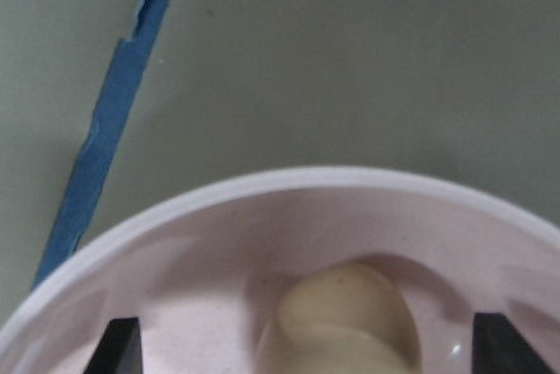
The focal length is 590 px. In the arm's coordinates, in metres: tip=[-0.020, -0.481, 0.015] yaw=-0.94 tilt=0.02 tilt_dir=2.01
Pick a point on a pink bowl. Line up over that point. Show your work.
Pink bowl: pixel (202, 248)
Going straight down, the gripper lands at: (302, 335)
Gap right in the image ≈ -0.027 m
Gap up in the image ≈ 0.022 m
Image right, in the arm's axes = (cos(yaw), sin(yaw)) = (cos(-0.94), sin(-0.94)) = (0.590, -0.808)
Image up, in the arm's axes = (-sin(yaw), cos(yaw)) = (0.808, 0.590)
Move = gap right × image right + gap up × image up = -0.027 × (0.590, -0.808) + 0.022 × (0.808, 0.590) = (0.002, 0.035) m
New position = tip + move = (-0.020, -0.481) + (0.002, 0.035) = (-0.018, -0.446) m
Length of the move = √(0.002² + 0.035²) = 0.035 m
Lined up to begin with (within 0.02 m)? 0.035 ≥ 0.02, so no
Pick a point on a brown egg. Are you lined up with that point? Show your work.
Brown egg: pixel (337, 351)
Going straight down, the gripper lands at: (302, 335)
Gap right in the image ≈ 0.007 m
Gap up in the image ≈ 0.003 m
Image right, in the arm's axes = (cos(yaw), sin(yaw)) = (cos(-0.94), sin(-0.94)) = (0.590, -0.808)
Image up, in the arm's axes = (-sin(yaw), cos(yaw)) = (0.808, 0.590)
Move = gap right × image right + gap up × image up = 0.007 × (0.590, -0.808) + 0.003 × (0.808, 0.590) = (0.007, -0.004) m
New position = tip + move = (-0.020, -0.481) + (0.007, -0.004) = (-0.013, -0.485) m
Length of the move = √(0.007² + (-0.004)²) = 0.008 m
Lined up (within 0.02 m)? 0.008 < 0.02, so yes
